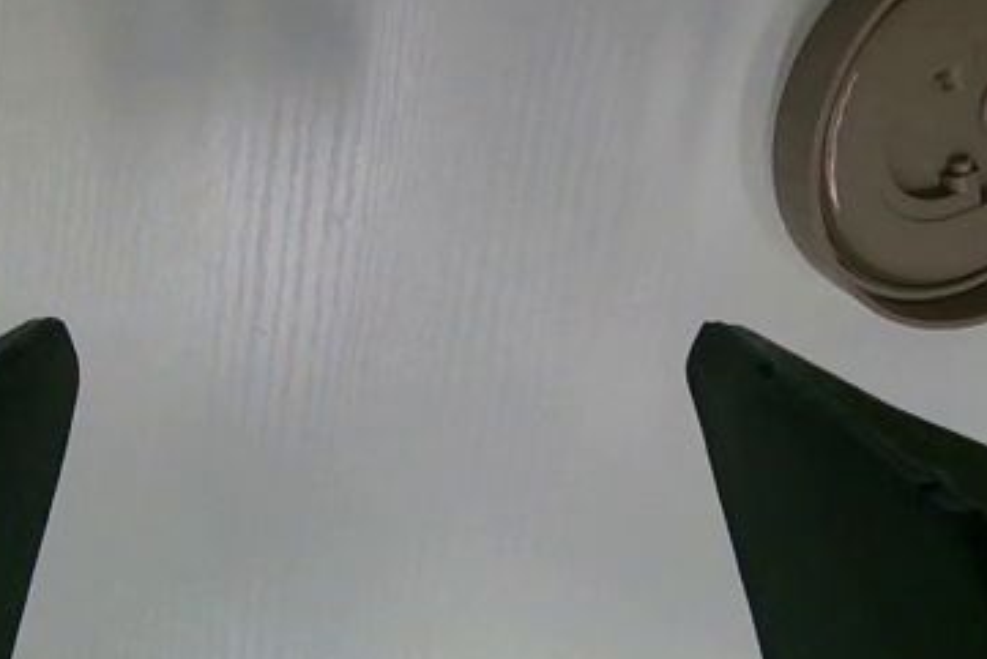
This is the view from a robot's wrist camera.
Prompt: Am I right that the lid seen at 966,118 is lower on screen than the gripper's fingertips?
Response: no

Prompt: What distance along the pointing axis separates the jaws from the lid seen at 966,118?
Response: approximately 139 millimetres

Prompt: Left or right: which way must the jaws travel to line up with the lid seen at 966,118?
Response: right

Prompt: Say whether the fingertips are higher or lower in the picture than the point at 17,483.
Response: higher

